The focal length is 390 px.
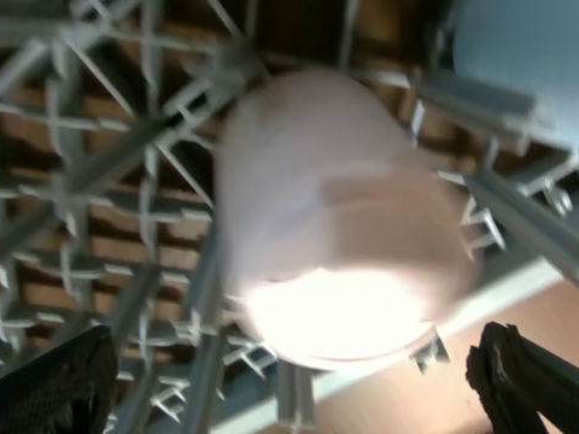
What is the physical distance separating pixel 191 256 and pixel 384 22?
0.143 meters

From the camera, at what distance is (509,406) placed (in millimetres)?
81

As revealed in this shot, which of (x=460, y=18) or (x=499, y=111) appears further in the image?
(x=460, y=18)

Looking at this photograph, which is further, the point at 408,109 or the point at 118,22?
the point at 408,109

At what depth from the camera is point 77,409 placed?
81 millimetres

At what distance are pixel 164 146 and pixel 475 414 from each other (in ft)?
0.887

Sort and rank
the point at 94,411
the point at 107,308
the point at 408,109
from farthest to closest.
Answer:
1. the point at 107,308
2. the point at 408,109
3. the point at 94,411

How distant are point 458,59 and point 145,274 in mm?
164

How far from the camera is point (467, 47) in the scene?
0.448 feet

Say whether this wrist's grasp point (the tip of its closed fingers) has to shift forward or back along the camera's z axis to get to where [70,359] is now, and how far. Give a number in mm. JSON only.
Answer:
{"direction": "back", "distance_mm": 21}

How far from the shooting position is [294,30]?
0.529ft

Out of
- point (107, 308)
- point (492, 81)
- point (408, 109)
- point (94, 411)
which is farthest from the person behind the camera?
point (107, 308)

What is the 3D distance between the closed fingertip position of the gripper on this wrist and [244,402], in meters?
0.168

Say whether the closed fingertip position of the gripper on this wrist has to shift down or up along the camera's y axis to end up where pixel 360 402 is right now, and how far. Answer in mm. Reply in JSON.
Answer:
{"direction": "down", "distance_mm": 92}

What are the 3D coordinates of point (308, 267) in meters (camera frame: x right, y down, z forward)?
(0.004, 0.011, 0.090)

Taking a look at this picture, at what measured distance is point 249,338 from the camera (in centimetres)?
21.6

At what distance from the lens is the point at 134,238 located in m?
0.203

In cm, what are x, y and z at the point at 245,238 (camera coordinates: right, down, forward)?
(-1.2, 0.6, 10.5)

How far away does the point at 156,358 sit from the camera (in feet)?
0.773

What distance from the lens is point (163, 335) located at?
8.49 inches

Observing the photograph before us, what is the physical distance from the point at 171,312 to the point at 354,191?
0.526 feet

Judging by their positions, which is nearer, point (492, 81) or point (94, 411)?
point (94, 411)

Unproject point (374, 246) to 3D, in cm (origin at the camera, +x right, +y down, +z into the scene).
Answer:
(1.9, 0.7, 8.9)

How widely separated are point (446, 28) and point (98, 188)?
138 millimetres

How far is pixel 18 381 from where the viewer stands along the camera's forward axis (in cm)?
6.5

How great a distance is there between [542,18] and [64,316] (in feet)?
0.801

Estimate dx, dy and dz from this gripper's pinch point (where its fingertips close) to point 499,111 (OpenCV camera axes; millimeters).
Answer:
(54, -61, 4)
